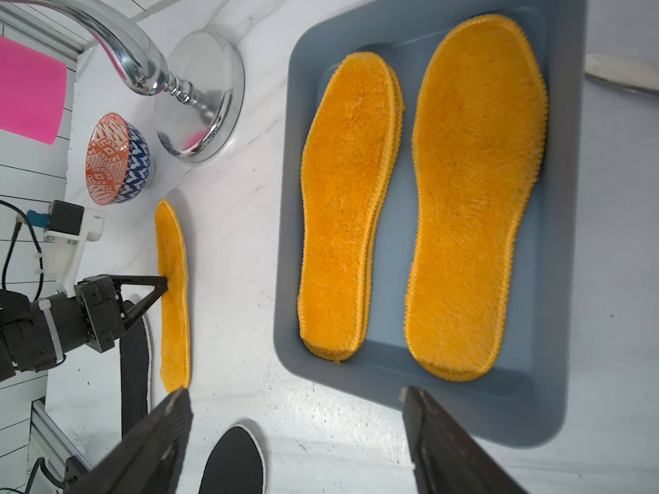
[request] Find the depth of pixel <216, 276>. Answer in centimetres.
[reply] 32.1 centimetres
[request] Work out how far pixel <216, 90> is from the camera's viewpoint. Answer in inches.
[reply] 12.1 inches
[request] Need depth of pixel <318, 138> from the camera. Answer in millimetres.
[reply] 243 millimetres
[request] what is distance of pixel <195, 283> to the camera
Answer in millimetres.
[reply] 336 millimetres
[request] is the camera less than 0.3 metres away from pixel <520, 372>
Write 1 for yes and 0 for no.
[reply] 1
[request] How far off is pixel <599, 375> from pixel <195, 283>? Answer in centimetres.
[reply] 36.6 centimetres
